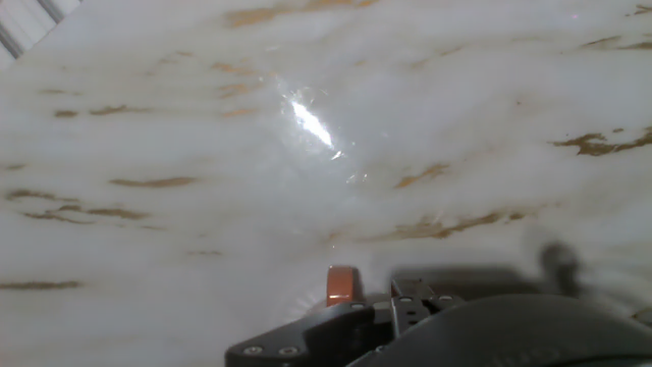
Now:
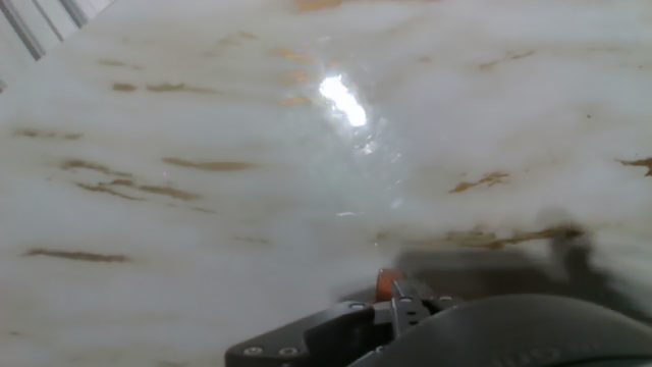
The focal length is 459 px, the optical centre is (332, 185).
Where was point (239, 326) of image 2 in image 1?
[199, 342]
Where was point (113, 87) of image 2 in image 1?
[55, 114]
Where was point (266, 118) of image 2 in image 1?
[209, 132]
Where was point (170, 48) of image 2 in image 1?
[109, 71]
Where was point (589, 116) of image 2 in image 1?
[518, 103]
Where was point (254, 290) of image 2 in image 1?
[211, 303]
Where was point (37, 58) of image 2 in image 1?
out of view
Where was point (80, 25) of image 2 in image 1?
[17, 56]
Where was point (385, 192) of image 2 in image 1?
[333, 193]
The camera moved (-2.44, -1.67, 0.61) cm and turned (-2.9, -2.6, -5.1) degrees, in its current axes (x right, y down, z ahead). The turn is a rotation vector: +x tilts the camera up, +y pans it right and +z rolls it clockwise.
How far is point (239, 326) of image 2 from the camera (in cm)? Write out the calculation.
Same point in image 1: (199, 342)
Lens distortion: small
With the camera's turn undone = (199, 342) rotated by (2.9, 2.6, 5.1) degrees = (211, 304)
Shift in x = 211 - 239 = -28 px
Pixels from centre = 211 - 332 = -121 px
Depth = (focal length * move right - pixels from centre * move ahead) / shift = (459 * (-2.44) - (-121) * 0.61) / (-28) = (-1119.96 - (-73.81)) / (-28) = -1046.15 / (-28) = 37.4 cm
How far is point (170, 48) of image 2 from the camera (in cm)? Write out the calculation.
Same point in image 1: (109, 71)
Lens distortion: small
With the camera's turn undone = (109, 71) rotated by (2.9, 2.6, 5.1) degrees = (143, 30)
Shift in x = 143 - 170 = -27 px
Pixels from centre = 143 - 332 = -189 px
Depth = (focal length * move right - pixels from centre * move ahead) / shift = (459 * (-2.44) - (-189) * 0.61) / (-27) = (-1119.96 - (-115.29)) / (-27) = -1004.67 / (-27) = 37.2 cm
